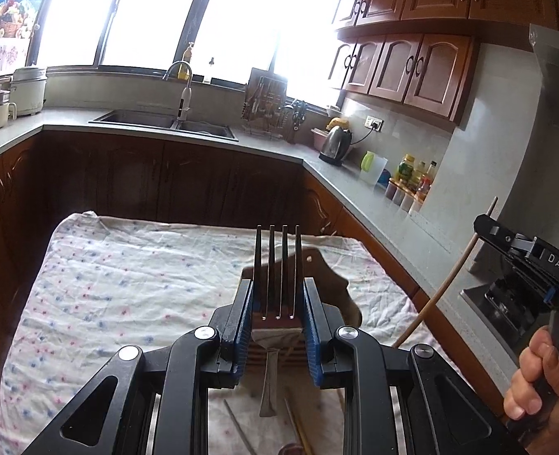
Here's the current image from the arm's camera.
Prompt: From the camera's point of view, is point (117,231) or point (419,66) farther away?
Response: Point (419,66)

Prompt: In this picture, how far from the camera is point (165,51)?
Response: Approx. 4.5 ft

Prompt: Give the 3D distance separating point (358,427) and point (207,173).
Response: Approx. 4.2 ft

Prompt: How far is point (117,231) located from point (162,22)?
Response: Approx. 5.7 ft

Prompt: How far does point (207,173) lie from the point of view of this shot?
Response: Approx. 4.0 ft

